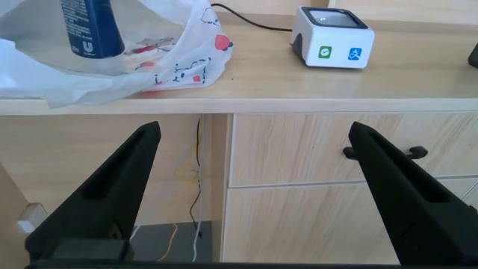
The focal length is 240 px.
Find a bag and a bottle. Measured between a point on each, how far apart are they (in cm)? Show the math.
Bag: pixel (178, 51), depth ≈ 29.3 cm
Bottle: pixel (97, 44), depth ≈ 27.4 cm
Difference in the image plane ≈ 8.7 cm
Depth difference = 29.3 - 27.4 = 1.9 cm
Distance = sqrt(difference in the image plane^2 + depth difference^2) = sqrt(8.7^2 + 1.9^2) = 8.9 cm
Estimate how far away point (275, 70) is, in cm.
34.8
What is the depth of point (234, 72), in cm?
33.4
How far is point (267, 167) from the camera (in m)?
0.361
